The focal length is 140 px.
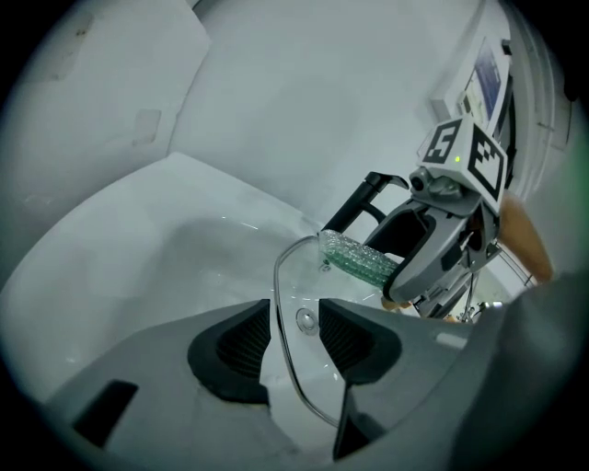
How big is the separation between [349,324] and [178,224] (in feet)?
0.56

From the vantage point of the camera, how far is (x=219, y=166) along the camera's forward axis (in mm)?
262

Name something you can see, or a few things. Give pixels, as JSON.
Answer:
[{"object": "glass pot lid", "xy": [303, 281]}]

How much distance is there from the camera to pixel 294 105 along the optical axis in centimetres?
22.2

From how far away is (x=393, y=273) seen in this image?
0.11m

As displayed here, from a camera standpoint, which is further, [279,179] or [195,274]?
[279,179]

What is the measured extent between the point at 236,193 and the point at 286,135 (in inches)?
6.35

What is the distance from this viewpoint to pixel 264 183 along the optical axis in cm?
30.6

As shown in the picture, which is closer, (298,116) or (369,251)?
(369,251)

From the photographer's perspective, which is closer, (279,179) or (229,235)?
(229,235)

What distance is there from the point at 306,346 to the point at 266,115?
478 mm

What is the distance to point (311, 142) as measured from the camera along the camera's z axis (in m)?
0.27

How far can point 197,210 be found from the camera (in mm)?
153

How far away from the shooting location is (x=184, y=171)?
0.18m

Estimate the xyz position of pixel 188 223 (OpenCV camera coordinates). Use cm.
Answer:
(-12.0, -1.1, 13.3)

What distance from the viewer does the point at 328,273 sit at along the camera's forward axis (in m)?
0.29

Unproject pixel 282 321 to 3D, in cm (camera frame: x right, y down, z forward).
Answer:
(-2.4, 17.4, 24.4)

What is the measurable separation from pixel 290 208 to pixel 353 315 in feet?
0.90
